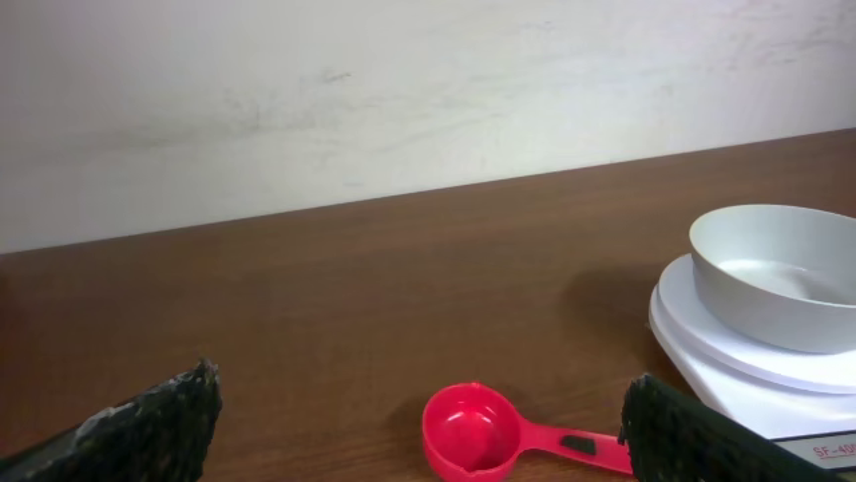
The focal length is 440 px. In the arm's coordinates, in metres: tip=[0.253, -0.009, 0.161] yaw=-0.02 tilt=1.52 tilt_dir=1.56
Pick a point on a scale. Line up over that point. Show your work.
Scale: at (745, 351)
Spot straight below the gripper: below the picture
Offset right in the picture ≈ 0.180 m
Offset up in the picture ≈ 0.133 m
Picture right, in the arm's axes = (cos(yaw), sin(yaw)) = (cos(-0.02), sin(-0.02)) = (1.000, -0.020)
Picture up, in the arm's axes = (-sin(yaw), cos(yaw)) = (0.020, 1.000)
Move = offset right × picture right + offset up × picture up = 0.180 × (1.000, -0.020) + 0.133 × (0.020, 1.000) = (0.183, 0.129) m
Goal = tip + move = (0.253, -0.009) + (0.183, 0.129) = (0.436, 0.120) m
Length of the move = √(0.183² + 0.129²) = 0.224 m
Lined up before the move (within 0.02 m)? 0.224 ≥ 0.02, so no
